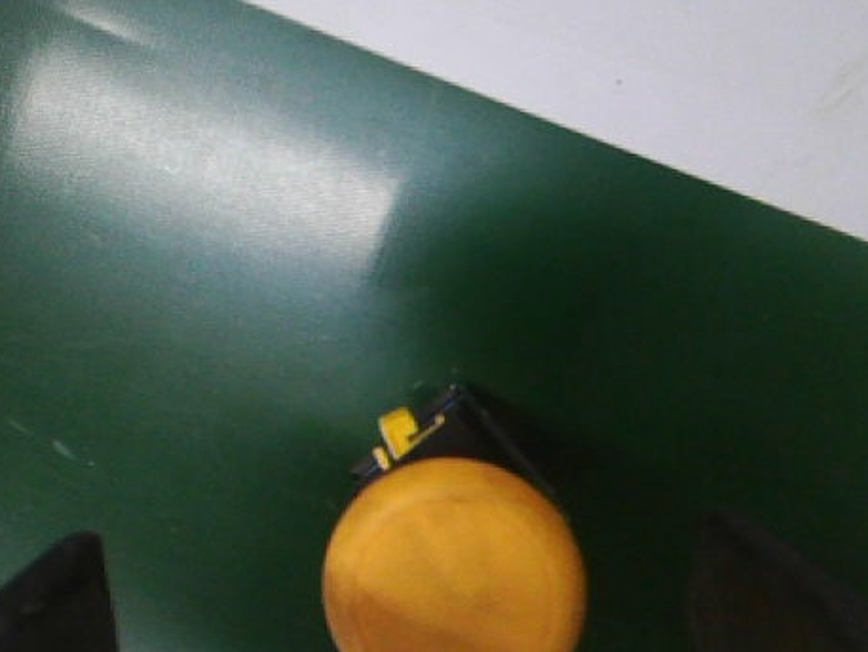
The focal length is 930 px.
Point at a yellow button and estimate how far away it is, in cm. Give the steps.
Location: (451, 567)
Edge pixels: (323, 590), (584, 590)
Apparent size = 584 - 323 = 261 px
Actual size ≈ 3.8 cm
Depth = focal length * actual size / apparent size = 930 * 3.8 / 261 = 13.5 cm
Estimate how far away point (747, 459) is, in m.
0.199
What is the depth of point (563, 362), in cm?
20.1
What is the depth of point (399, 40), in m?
0.242
